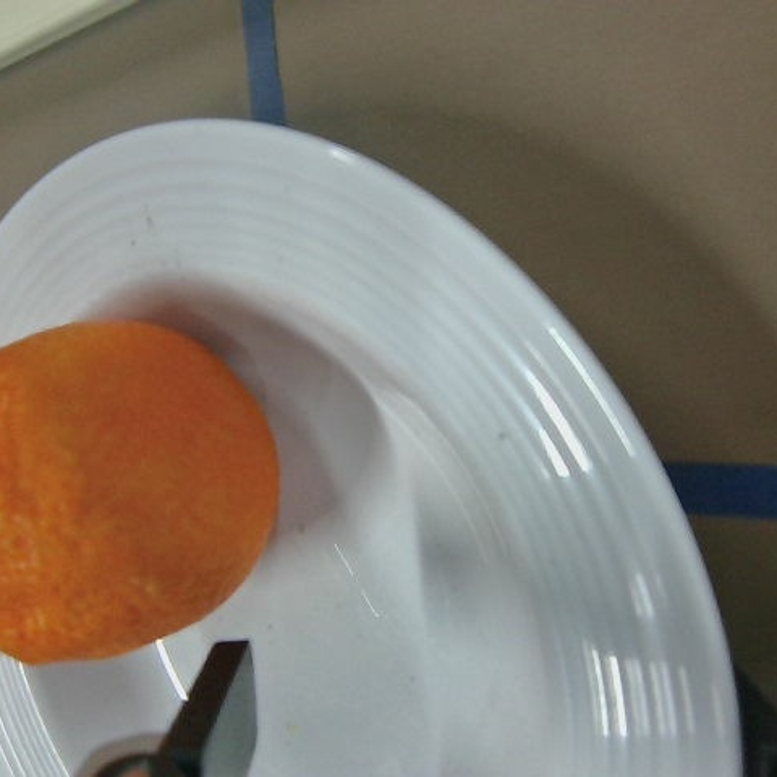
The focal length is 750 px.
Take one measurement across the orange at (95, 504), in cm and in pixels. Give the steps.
True span ~ 6.4 cm
Edges: (24, 338), (153, 639)
Span in pixels = sqrt((153 - 24)**2 + (639 - 338)**2) = 327 px
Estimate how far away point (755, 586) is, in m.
0.134
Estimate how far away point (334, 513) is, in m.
0.174
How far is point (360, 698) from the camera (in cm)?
17.8
